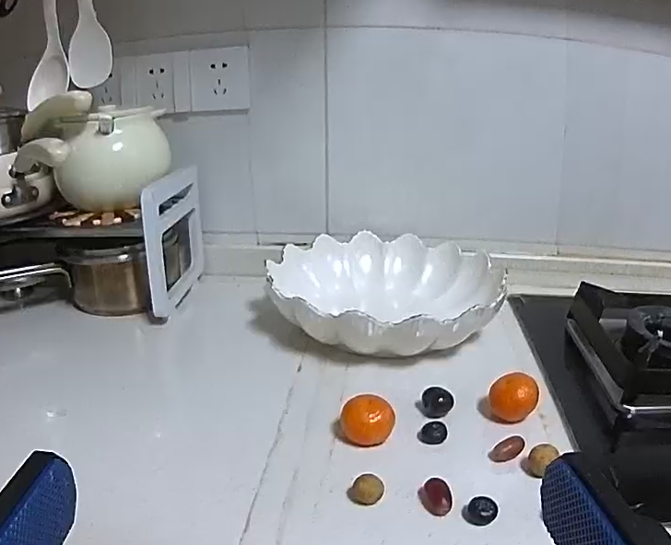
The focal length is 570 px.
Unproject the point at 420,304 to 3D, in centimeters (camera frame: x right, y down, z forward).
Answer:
(10.9, 4.0, 72.1)

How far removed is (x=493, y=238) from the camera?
80.1cm

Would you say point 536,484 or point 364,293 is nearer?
point 536,484

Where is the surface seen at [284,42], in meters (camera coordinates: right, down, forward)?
(-0.067, -0.316, 0.731)

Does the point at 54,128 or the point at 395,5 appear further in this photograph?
the point at 395,5

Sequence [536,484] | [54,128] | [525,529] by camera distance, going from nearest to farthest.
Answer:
1. [525,529]
2. [536,484]
3. [54,128]

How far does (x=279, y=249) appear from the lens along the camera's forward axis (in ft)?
2.693

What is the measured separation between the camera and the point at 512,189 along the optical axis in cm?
77.4

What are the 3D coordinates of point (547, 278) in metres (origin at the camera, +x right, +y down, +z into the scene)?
(0.312, 0.007, 0.793)

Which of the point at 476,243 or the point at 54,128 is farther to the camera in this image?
the point at 476,243

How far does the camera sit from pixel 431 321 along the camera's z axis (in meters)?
0.537

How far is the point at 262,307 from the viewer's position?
728 millimetres

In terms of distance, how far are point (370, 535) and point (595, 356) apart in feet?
1.099

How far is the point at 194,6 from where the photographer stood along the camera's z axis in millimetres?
721

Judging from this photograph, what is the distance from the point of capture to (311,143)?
30.64 inches

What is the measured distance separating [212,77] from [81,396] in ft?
1.541

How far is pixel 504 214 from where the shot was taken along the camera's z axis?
2.582 ft

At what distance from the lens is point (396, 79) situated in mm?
736

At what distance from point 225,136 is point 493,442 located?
0.554 meters

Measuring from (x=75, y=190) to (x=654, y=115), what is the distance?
80.3 centimetres

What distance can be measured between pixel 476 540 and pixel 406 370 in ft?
0.792

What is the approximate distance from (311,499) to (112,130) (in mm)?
494

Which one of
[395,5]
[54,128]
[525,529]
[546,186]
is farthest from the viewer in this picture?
[546,186]
